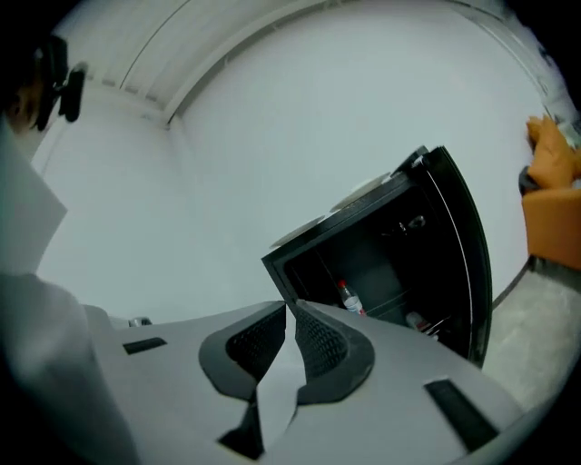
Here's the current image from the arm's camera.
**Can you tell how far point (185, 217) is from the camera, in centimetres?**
79.3cm

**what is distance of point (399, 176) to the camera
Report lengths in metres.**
0.201m

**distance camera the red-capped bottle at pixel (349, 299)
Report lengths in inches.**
19.1in

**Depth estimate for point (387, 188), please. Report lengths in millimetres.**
210mm

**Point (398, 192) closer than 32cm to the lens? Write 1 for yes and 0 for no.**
1

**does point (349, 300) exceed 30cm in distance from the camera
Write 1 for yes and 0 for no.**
1

